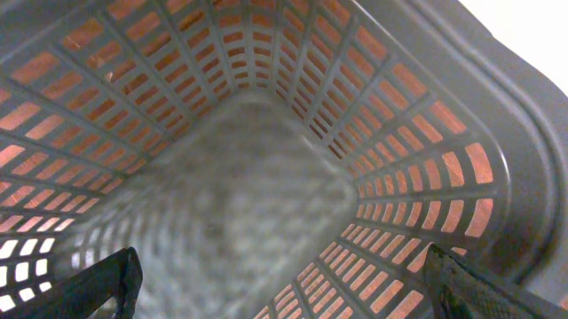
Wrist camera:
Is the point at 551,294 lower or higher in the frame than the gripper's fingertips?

lower

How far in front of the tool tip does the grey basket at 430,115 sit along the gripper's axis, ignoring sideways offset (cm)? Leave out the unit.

11.5

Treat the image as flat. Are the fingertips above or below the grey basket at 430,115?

below

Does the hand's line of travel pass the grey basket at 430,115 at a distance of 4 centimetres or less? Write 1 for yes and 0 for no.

0

